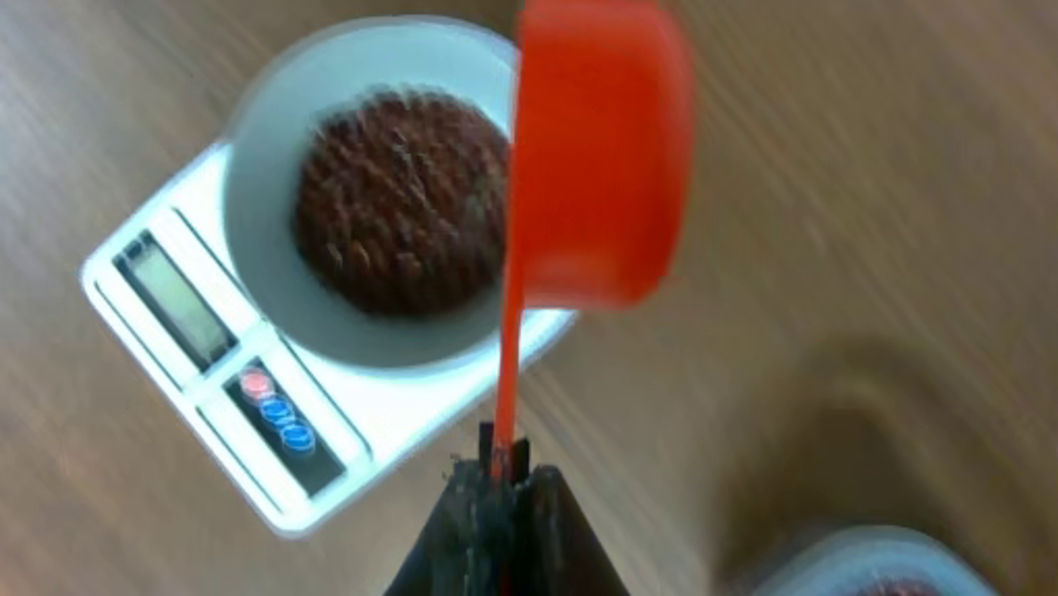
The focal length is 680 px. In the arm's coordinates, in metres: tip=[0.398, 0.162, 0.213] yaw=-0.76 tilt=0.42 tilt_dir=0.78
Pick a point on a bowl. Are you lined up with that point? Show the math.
Bowl: at (374, 55)
Going straight down, the gripper lands at: (515, 331)
Error right in the image ~ -0.051 m
Error up in the image ~ 0.103 m
Image right, in the arm's axes = (cos(yaw), sin(yaw)) = (cos(-0.76), sin(-0.76)) = (0.725, -0.689)
Image up, in the arm's axes = (-sin(yaw), cos(yaw)) = (0.689, 0.725)
Move = error right * image right + error up * image up = -0.051 * (0.725, -0.689) + 0.103 * (0.689, 0.725) = (0.034, 0.110) m
Target = tip + move = (0.398, 0.162) + (0.034, 0.110) = (0.432, 0.272) m
Length of the move = sqrt(0.034**2 + 0.110**2) = 0.115 m
Lined up (within 0.02 m)? 0.115 >= 0.02, so no
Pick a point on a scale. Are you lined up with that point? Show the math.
Scale: at (305, 424)
Going straight down, the gripper lands at: (515, 331)
Error right in the image ~ -0.093 m
Error up in the image ~ -0.044 m
Image right, in the arm's axes = (cos(yaw), sin(yaw)) = (cos(-0.76), sin(-0.76)) = (0.725, -0.689)
Image up, in the arm's axes = (-sin(yaw), cos(yaw)) = (0.689, 0.725)
Move = error right * image right + error up * image up = -0.093 * (0.725, -0.689) + (-0.044) * (0.689, 0.725) = (-0.098, 0.032) m
Target = tip + move = (0.398, 0.162) + (-0.098, 0.032) = (0.300, 0.194) m
Length of the move = sqrt((-0.098)**2 + 0.032**2) = 0.103 m
Lined up (within 0.02 m)? 0.103 >= 0.02, so no
